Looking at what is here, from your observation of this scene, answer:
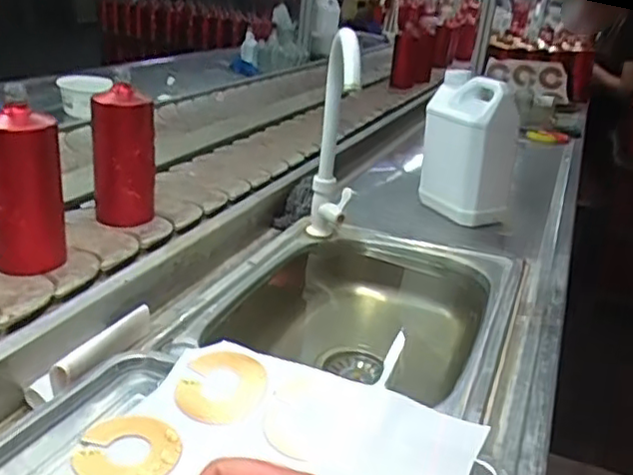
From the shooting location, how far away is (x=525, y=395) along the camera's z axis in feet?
2.040

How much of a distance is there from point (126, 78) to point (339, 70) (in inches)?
11.84

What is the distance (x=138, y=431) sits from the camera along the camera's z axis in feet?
1.787

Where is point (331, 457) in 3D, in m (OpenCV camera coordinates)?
(0.013, 0.183, 0.540)

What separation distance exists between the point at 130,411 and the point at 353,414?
19.7 centimetres

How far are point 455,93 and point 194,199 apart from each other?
464 mm

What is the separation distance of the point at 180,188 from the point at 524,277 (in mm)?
573

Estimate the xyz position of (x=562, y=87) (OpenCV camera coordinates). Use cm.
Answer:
(84.1, -51.3, 221.3)

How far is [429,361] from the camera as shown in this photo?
2.697 feet

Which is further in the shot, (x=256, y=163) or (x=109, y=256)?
(x=256, y=163)

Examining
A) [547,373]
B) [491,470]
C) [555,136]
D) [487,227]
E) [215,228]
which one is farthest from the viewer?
[555,136]

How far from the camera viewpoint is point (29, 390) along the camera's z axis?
61.7 centimetres

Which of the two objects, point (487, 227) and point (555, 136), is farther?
point (555, 136)

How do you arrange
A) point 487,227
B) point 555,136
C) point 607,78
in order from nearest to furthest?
point 487,227
point 555,136
point 607,78

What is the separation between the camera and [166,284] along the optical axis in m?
0.827

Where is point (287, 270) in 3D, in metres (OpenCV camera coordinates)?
(-0.043, 0.049, 0.946)

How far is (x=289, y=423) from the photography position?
0.567 metres

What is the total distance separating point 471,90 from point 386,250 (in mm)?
302

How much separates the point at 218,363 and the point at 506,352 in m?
0.305

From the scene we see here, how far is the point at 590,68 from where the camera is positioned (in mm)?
2378

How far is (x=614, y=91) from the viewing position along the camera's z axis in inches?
86.04

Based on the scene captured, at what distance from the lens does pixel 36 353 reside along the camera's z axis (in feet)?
2.069

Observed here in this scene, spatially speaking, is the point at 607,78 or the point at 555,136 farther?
the point at 607,78
